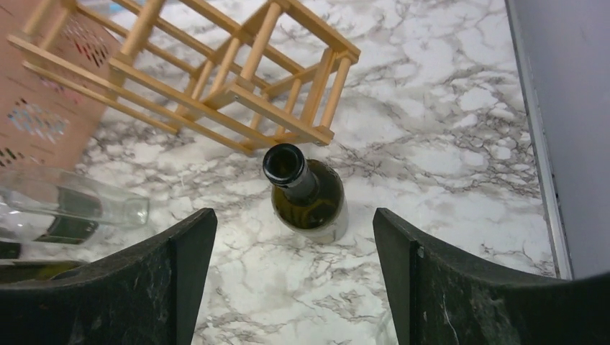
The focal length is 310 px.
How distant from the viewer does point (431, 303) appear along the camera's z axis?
0.270 feet

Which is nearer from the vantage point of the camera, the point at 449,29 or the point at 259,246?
the point at 259,246

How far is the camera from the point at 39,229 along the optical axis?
429 mm

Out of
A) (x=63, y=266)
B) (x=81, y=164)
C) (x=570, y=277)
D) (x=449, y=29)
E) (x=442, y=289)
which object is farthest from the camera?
(x=81, y=164)

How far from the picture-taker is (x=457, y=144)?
48.8cm

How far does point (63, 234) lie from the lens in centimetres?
46.1

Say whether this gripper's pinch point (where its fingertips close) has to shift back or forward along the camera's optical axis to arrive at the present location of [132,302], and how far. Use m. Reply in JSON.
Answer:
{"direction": "back", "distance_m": 0.071}

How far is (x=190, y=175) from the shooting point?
1.796ft

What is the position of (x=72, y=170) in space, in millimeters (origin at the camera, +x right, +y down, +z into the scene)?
(-446, -7, 587)

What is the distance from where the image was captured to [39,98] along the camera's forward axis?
50.0 centimetres

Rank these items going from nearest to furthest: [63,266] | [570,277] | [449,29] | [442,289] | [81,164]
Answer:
[442,289] < [570,277] < [63,266] < [449,29] < [81,164]

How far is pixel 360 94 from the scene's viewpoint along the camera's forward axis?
0.539 metres

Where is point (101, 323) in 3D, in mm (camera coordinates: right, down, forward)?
(-44, 32, 67)

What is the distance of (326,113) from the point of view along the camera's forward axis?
0.360m

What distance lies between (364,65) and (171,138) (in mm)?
375

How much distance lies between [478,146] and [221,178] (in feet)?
1.377

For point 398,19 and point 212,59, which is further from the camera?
point 398,19

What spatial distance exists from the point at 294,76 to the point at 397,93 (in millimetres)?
185

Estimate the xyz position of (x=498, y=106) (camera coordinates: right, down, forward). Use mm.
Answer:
(307, -108, 495)

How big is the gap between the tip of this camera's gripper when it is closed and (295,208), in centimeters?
14.7

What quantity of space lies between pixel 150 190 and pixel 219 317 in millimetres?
251

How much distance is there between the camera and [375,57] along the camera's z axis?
0.555 meters

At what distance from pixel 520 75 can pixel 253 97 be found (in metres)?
0.459

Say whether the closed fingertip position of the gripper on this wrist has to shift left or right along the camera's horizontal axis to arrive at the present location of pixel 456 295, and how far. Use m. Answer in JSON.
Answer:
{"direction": "right", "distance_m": 0.038}

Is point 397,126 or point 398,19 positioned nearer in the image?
point 397,126

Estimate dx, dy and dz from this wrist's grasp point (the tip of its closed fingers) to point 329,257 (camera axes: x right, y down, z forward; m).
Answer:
(0.040, 0.107, 0.322)

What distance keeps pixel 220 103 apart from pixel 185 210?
0.247 meters
